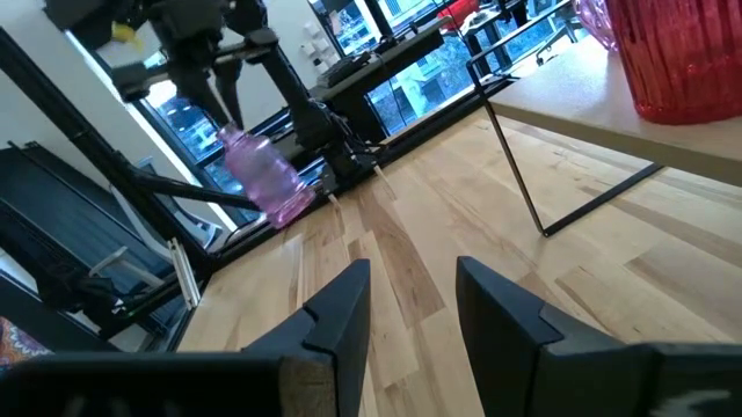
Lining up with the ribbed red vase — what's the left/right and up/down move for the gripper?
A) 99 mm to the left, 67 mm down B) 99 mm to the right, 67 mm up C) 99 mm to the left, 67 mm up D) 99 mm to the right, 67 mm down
B

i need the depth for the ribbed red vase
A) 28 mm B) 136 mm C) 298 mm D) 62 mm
B

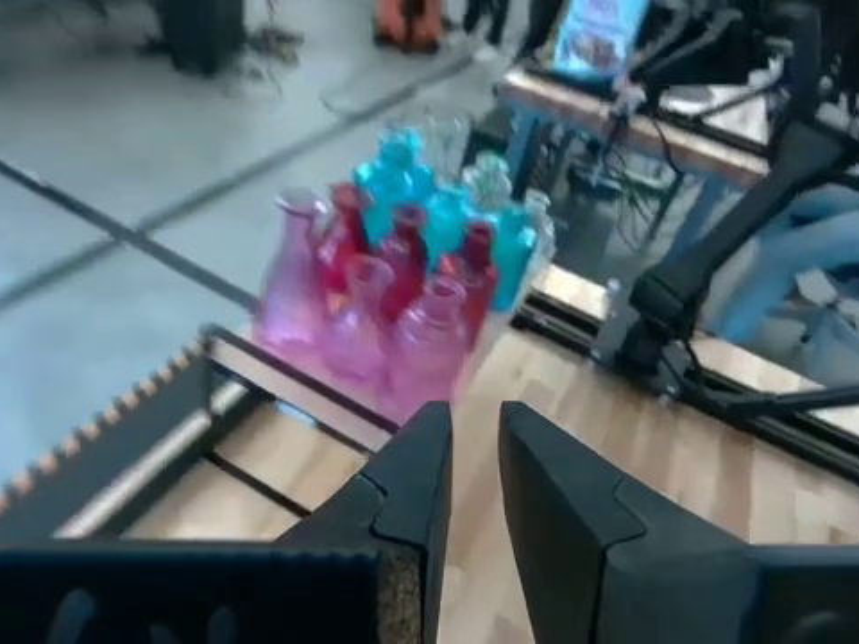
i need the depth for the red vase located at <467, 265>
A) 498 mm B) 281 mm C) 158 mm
A

